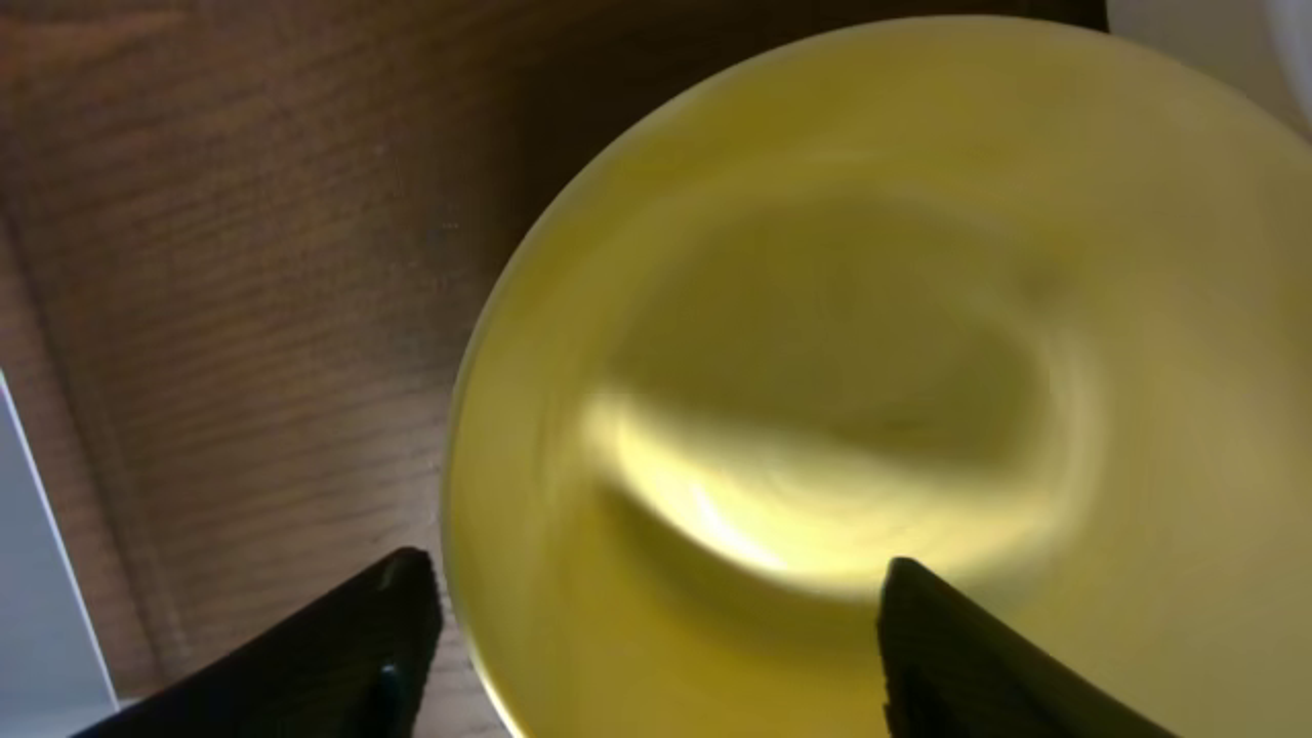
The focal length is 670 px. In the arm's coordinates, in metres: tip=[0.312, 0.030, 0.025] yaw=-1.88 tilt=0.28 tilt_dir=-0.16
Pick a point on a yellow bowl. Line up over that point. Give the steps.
Yellow bowl: pixel (898, 310)
Going straight down, the gripper lands at: (656, 533)
Error right in the picture ≈ 0.043 m
Error up in the picture ≈ 0.041 m
Picture right, in the arm's axes = (cos(yaw), sin(yaw)) = (cos(-1.88), sin(-1.88)) = (-0.304, -0.953)
Picture up, in the arm's axes = (-sin(yaw), cos(yaw)) = (0.953, -0.304)
Move = error right * picture right + error up * picture up = 0.043 * (-0.304, -0.953) + 0.041 * (0.953, -0.304) = (0.026, -0.053) m
Target = tip + move = (0.312, 0.030) + (0.026, -0.053) = (0.338, -0.023) m
Distance to move = sqrt(0.026^2 + (-0.053)^2) = 0.059 m
Lined up before moving (within 0.02 m)? 0.059 >= 0.02, so no
